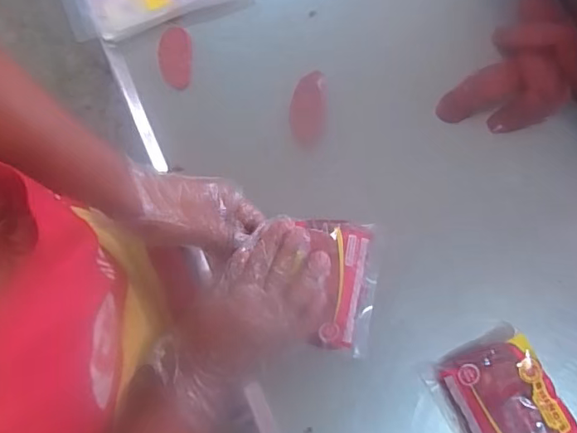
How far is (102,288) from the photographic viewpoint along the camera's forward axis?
0.407m

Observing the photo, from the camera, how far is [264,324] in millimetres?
516

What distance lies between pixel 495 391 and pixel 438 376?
0.060m

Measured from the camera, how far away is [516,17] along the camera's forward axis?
1.976 feet

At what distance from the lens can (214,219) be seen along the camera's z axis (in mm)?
532

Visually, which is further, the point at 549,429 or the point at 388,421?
the point at 388,421

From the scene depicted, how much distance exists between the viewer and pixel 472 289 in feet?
1.874

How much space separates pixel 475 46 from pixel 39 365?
0.563m

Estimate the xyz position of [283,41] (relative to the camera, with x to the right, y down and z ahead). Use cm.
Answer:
(-0.5, -22.4, 65.3)

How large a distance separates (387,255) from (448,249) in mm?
73

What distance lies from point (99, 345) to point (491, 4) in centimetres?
58.2

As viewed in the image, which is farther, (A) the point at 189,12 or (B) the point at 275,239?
(A) the point at 189,12

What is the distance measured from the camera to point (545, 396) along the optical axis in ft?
1.635

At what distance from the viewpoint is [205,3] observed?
0.673 metres

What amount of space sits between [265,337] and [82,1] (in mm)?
485

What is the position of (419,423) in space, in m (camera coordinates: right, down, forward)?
(0.145, 0.228, 0.552)

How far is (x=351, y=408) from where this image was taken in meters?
0.562

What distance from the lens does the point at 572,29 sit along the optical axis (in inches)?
22.39

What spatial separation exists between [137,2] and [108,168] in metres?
0.300

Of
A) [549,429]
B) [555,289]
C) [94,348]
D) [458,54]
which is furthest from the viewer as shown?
[458,54]

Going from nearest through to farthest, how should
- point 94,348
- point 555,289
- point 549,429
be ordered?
point 94,348, point 549,429, point 555,289

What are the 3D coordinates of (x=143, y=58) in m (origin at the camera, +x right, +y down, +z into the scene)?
(-0.184, -0.203, 0.682)

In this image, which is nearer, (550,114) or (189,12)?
(550,114)
